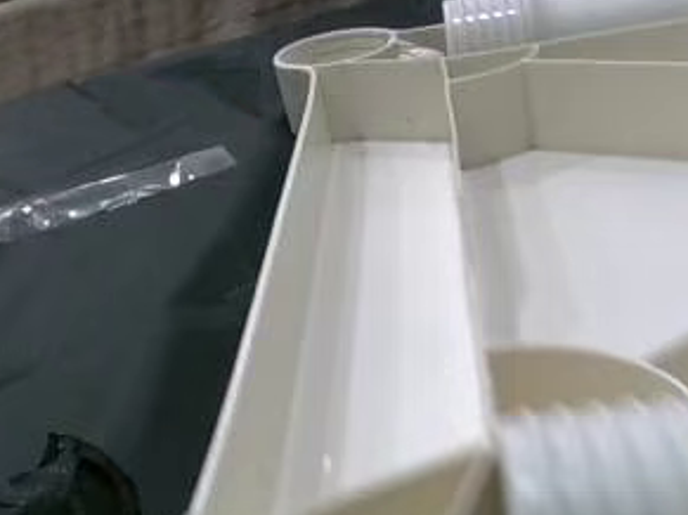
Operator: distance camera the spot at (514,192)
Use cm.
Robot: 33.7 centimeters
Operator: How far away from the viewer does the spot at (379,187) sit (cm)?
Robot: 35.8 centimeters
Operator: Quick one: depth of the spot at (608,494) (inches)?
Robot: 5.1 inches
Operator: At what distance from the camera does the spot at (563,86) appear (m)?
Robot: 0.355 meters
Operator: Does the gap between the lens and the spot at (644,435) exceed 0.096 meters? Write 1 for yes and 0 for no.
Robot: 1
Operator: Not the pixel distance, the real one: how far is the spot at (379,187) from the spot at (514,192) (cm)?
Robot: 5.0 centimeters
